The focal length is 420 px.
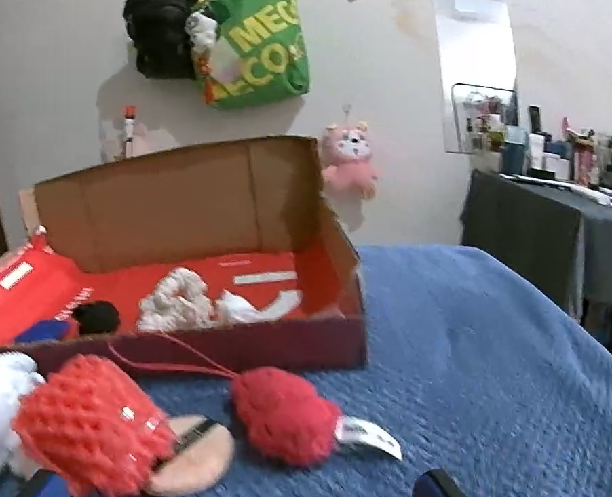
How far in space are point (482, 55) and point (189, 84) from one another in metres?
1.00

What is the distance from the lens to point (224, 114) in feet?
4.41

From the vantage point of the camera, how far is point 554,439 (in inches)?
7.08

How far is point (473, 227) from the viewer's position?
4.449 feet

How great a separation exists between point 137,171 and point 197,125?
964 mm

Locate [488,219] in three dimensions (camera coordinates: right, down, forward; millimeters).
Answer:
(573, -118, 1232)

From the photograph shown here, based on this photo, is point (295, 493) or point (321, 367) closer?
point (295, 493)

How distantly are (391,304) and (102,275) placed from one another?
349 millimetres

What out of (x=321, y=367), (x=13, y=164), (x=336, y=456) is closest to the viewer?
(x=336, y=456)

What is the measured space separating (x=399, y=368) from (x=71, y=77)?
1.55 metres

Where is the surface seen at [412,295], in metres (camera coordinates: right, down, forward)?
(0.098, 0.039, 0.373)

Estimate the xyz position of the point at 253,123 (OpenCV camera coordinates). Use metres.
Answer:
(-0.160, -0.427, 1.350)

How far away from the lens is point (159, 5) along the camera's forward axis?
102.9cm

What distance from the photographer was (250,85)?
118.8cm

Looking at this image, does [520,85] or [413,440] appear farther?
[520,85]

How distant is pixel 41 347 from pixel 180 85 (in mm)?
1275

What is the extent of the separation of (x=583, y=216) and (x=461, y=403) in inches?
28.84

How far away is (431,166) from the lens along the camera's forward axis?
4.541ft

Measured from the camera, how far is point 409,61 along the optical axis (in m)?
1.29

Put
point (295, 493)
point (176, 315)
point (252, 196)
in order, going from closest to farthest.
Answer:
point (295, 493) < point (176, 315) < point (252, 196)

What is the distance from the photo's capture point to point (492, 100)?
1311mm

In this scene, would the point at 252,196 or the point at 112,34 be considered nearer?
the point at 252,196

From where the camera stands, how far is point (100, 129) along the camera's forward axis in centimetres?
134.5
